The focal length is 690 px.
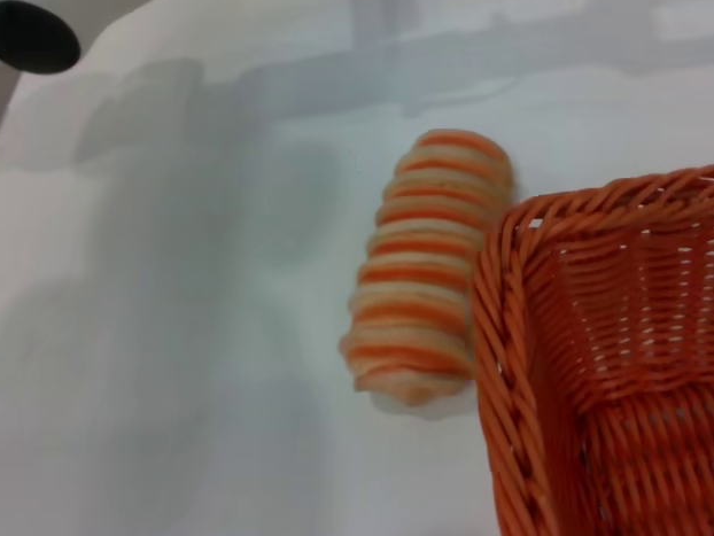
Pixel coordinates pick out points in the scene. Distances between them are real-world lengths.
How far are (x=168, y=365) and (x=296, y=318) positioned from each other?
66 millimetres

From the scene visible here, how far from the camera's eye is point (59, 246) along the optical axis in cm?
40.4

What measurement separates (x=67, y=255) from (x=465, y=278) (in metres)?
0.234

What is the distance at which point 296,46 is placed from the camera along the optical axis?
0.472 m

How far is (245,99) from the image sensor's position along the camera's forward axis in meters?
0.449

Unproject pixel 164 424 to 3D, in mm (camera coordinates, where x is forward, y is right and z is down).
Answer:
(321, -88, 72)

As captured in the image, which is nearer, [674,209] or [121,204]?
[674,209]

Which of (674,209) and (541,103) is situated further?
(541,103)

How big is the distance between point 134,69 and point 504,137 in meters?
0.268

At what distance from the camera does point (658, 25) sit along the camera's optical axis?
1.364ft

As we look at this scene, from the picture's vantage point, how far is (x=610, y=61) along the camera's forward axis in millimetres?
405

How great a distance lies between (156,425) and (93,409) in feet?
0.119

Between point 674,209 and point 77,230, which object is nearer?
point 674,209

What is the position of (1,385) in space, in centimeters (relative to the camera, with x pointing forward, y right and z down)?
(35.5, -17.9, 5.9)

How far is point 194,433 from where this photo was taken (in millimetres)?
315

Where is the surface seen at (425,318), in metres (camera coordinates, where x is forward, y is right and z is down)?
(0.289, 0.029, 0.021)

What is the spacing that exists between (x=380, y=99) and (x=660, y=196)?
0.222 meters

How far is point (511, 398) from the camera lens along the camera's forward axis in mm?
189

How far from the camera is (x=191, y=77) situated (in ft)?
1.554

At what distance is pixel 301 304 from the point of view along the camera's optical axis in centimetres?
34.4

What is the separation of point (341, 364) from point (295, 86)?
0.678 feet
